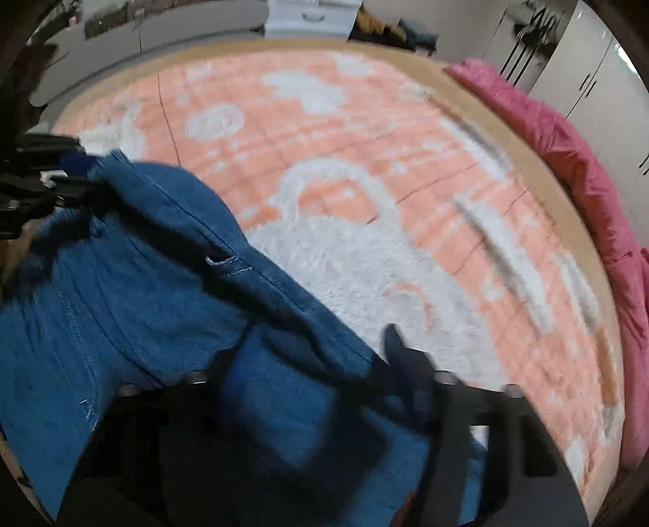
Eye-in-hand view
Is it more than 6 centimeters from the camera to pixel (499, 371)?

Yes

Which of these is closer to the viewer: the denim at (142, 276) or pixel (225, 110)?

The denim at (142, 276)

How far apart, point to point, are pixel (354, 180) and the denim at (142, 276)?

17.7 centimeters

So is pixel (280, 472) further from the camera than 20 centimeters, would you say?

No

What depth does the camera see pixel (355, 355) at?

12.1 centimeters

From the camera's point of view, how much farther is pixel (354, 180) than pixel (121, 230)?

8.3 centimeters

Depth to pixel (491, 258), please.

20.4 centimeters

